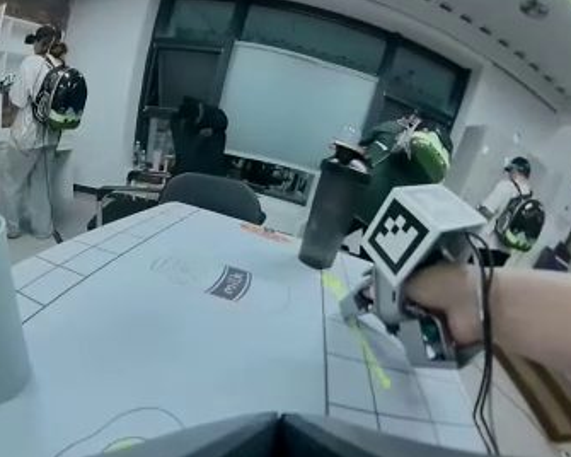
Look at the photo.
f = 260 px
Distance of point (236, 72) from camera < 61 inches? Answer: No.
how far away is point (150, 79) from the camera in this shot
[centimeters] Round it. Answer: Roughly 275 centimeters.
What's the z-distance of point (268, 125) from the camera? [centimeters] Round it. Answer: The camera is 294 centimeters from point (268, 125).
